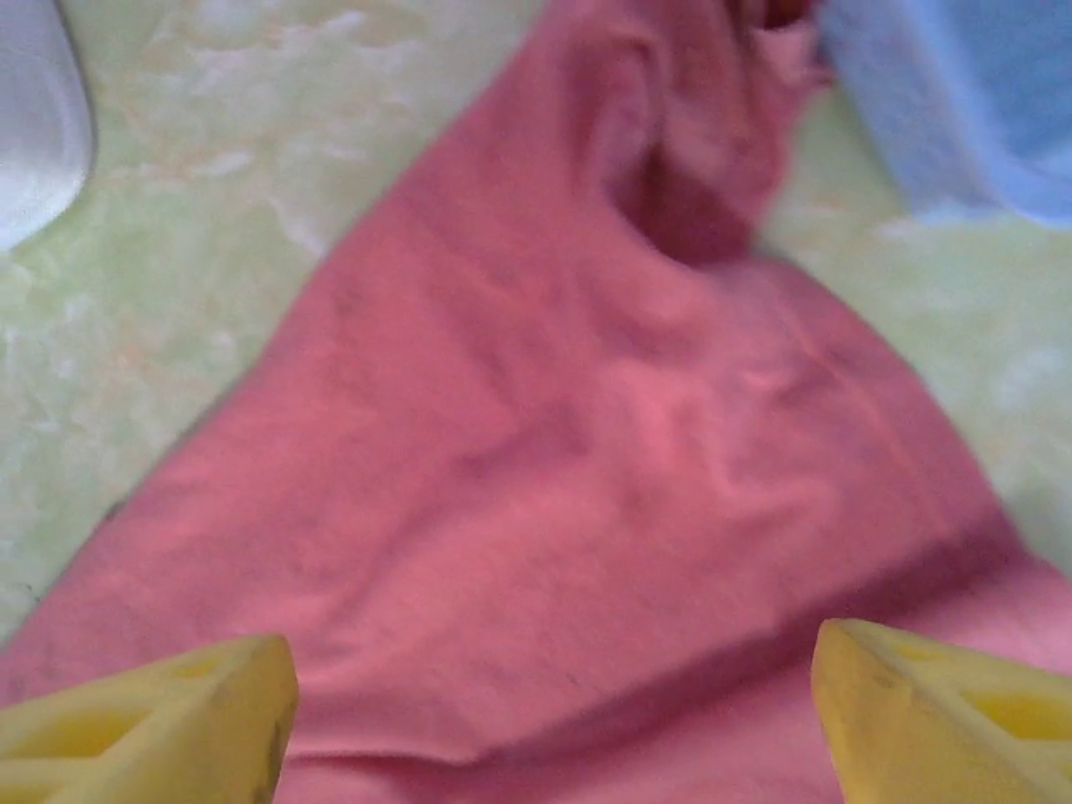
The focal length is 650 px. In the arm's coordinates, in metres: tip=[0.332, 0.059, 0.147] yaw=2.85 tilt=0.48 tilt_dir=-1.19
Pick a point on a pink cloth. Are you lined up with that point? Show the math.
Pink cloth: at (553, 473)
Spot straight below the gripper: (672, 487)
Gap right in the picture ≈ -0.041 m
Gap up in the picture ≈ 0.004 m
Picture right, in the arm's axes = (cos(yaw), sin(yaw)) = (cos(2.85), sin(2.85)) = (-0.958, 0.287)
Picture up, in the arm's axes = (-sin(yaw), cos(yaw)) = (-0.287, -0.958)
Move = gap right × picture right + gap up × picture up = -0.041 × (-0.958, 0.287) + 0.004 × (-0.287, -0.958) = (0.038, -0.016) m
New position = tip + move = (0.332, 0.059) + (0.038, -0.016) = (0.370, 0.043) m
Distance to move = √(0.038² + (-0.016)²) = 0.041 m
Lined up (within 0.02 m)? 0.041 ≥ 0.02, so no
